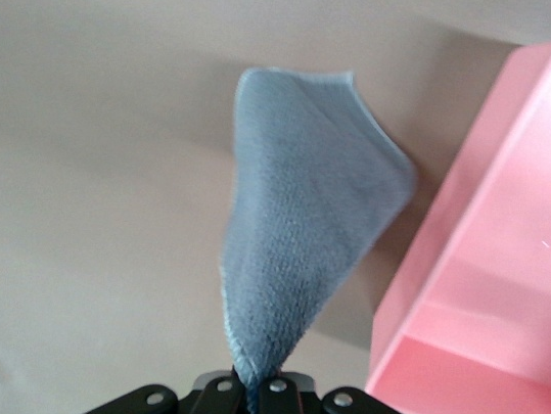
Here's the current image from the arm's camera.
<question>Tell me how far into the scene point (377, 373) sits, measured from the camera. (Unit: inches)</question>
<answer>13.1 in</answer>
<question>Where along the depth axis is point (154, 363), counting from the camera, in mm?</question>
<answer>524 mm</answer>
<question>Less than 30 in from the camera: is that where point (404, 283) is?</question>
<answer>yes</answer>
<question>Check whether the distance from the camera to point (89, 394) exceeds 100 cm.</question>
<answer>no</answer>
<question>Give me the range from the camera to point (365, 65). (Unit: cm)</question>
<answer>33.2 cm</answer>
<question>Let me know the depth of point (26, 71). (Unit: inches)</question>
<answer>15.4 in</answer>
